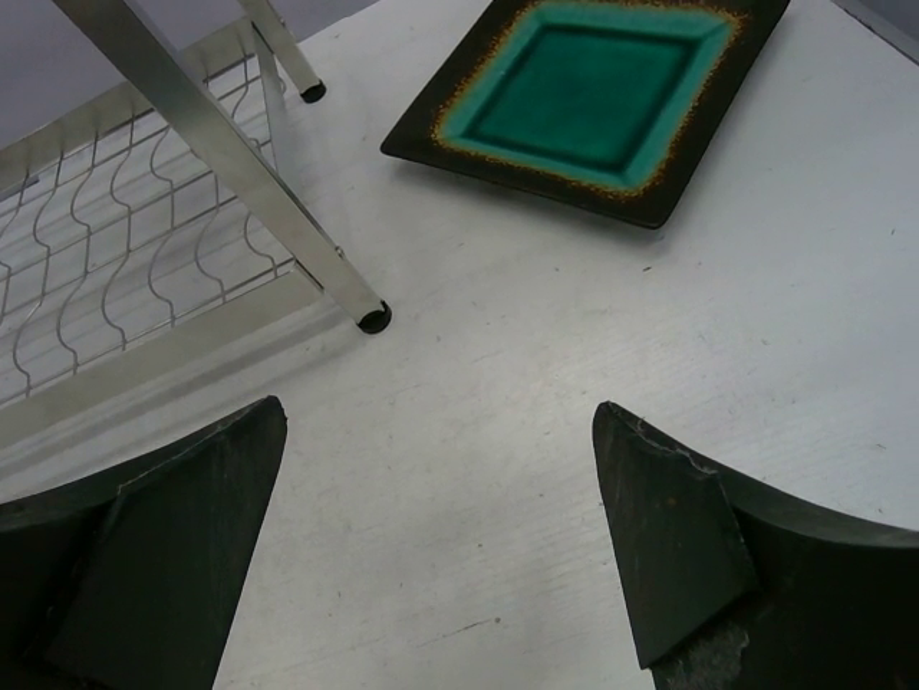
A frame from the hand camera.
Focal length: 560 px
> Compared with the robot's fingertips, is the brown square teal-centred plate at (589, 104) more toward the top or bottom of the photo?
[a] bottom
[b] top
b
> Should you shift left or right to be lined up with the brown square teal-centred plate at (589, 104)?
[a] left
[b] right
b
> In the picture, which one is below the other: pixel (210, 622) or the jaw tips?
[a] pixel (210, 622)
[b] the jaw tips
a
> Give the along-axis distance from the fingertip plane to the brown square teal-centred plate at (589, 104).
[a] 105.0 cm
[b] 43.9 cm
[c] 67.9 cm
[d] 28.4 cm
d
